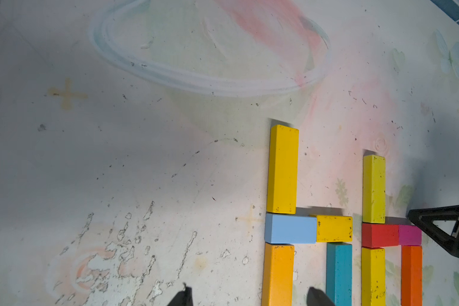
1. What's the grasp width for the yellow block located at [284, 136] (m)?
Roughly 0.032 metres.
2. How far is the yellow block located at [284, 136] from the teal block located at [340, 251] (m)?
Best guess: 0.147 metres.
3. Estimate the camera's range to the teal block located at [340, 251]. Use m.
Its depth is about 0.246 metres.
